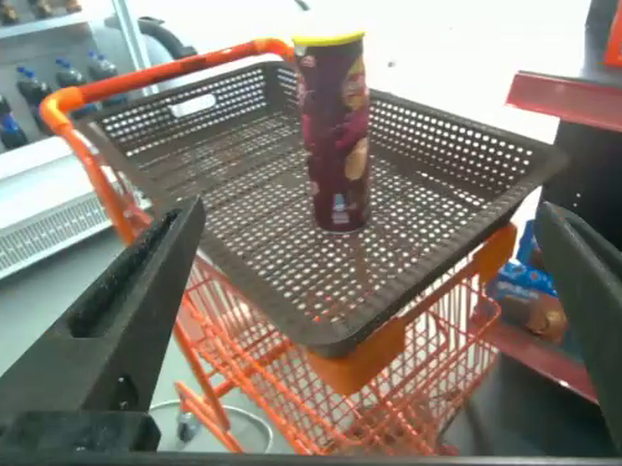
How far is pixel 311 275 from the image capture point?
428 millimetres

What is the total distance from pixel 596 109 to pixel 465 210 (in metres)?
0.171

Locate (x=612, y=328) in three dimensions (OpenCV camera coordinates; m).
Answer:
(0.065, 0.020, 0.087)

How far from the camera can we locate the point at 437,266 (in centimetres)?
31.9

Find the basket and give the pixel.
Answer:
[465, 143]

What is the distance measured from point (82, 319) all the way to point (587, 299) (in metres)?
0.111

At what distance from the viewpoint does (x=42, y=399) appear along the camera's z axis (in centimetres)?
6.9

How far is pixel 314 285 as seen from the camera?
41.8 cm

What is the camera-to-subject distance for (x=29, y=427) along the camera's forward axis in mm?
65

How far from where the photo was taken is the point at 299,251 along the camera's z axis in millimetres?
454

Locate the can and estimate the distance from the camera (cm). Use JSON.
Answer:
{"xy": [336, 130], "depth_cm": 38.1}

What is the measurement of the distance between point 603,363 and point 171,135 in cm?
66.9

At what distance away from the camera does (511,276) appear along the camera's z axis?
25.48 inches

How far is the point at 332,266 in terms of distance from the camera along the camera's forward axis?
43.4cm

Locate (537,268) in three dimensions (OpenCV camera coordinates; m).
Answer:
(0.354, 0.056, 0.640)
